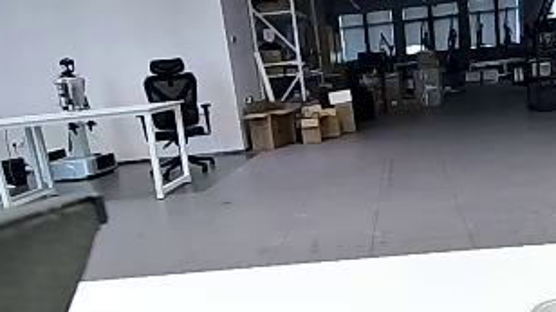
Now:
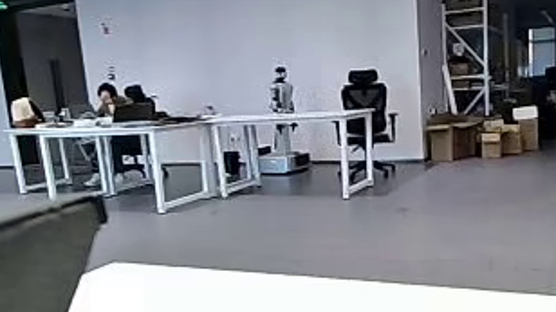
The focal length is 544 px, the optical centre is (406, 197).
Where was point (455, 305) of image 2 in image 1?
[227, 288]
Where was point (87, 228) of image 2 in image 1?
on the gripper
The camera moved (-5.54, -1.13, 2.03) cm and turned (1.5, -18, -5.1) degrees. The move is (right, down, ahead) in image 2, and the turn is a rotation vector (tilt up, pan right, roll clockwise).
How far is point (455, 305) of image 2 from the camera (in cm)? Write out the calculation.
Match in image 1: (227, 288)
Lens distortion: small
Without the rotation = (227, 288) rotated by (-1.5, 18, 5.1) degrees = (396, 290)
Disparity in x = 396 - 455 = -59 px
Pixels from centre = 396 - 406 = -10 px
Depth = (focal length * move right - pixels from centre * move ahead) / disparity = (544 * (-5.54) - (-10) * 2.03) / (-59) = (-3013.76 - (-20.3)) / (-59) = -2993.46 / (-59) = 50.7 cm
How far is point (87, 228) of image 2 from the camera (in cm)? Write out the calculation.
Match in image 1: it moves with the camera, so can't triangulate
Depth ~ 9.3 cm
